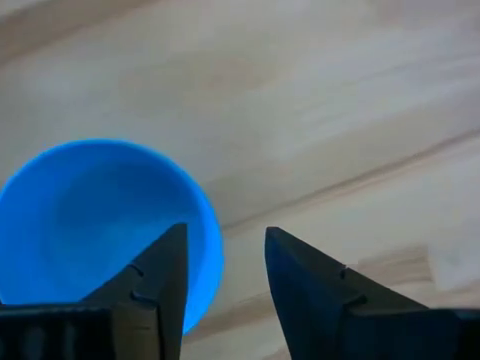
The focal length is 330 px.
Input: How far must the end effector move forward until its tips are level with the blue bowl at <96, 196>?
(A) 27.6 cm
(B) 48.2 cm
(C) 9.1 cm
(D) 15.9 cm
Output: C
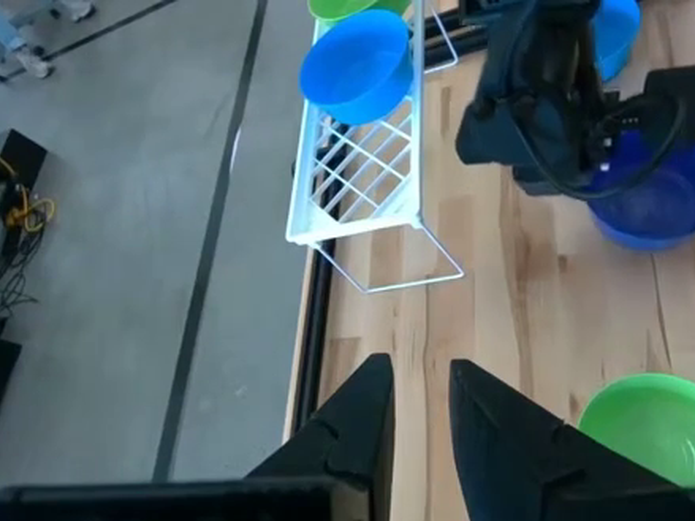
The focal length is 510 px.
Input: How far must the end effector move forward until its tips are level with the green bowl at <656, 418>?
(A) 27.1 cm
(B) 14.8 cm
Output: A
